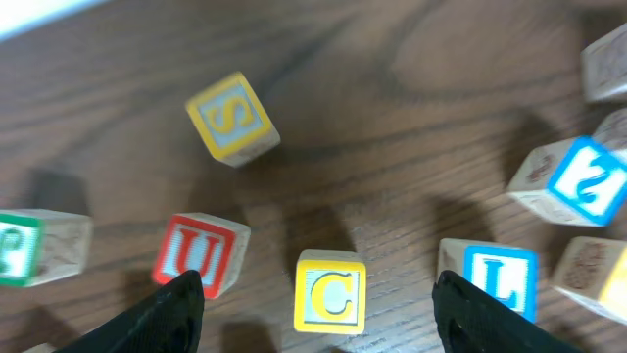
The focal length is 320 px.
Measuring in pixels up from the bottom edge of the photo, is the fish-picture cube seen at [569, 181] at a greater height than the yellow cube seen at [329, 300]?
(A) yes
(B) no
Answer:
A
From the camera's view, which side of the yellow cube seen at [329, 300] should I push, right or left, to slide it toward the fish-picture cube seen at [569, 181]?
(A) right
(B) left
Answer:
B
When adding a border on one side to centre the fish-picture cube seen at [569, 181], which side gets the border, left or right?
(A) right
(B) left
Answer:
A
